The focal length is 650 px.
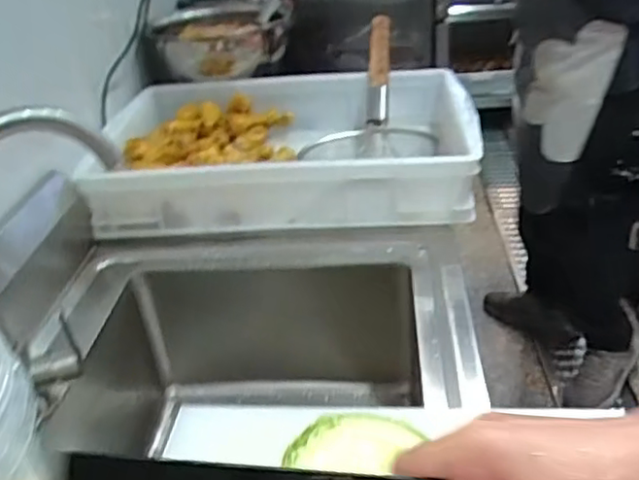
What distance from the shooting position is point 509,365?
182.1cm

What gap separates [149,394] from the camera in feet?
3.54

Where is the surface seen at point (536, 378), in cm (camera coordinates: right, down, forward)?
(60.1, 38.3, 179.7)

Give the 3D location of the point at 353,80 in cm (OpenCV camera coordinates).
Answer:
(6.7, -31.8, 129.1)

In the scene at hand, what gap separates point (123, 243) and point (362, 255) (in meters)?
0.39

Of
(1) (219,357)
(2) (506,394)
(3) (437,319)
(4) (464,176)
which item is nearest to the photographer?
(3) (437,319)

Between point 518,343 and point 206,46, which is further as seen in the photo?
point 518,343

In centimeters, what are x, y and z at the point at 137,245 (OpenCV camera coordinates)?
(-29.0, 0.8, 103.2)

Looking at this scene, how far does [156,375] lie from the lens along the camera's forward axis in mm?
1042

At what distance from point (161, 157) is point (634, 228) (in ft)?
4.79

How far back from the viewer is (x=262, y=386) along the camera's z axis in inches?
41.77

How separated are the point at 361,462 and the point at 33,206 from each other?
71.0cm

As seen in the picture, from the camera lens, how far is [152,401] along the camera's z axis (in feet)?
3.55

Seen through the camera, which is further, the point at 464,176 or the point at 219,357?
the point at 219,357

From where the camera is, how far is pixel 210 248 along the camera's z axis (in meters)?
1.01

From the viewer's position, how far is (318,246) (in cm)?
97.1

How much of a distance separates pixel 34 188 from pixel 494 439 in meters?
0.88

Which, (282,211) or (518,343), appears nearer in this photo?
(282,211)

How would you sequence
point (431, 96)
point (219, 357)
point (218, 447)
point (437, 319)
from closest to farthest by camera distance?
point (218, 447) < point (437, 319) < point (219, 357) < point (431, 96)

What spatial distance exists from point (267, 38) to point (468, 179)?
25.17 inches

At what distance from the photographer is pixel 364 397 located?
3.417ft

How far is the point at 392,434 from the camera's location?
0.54 m
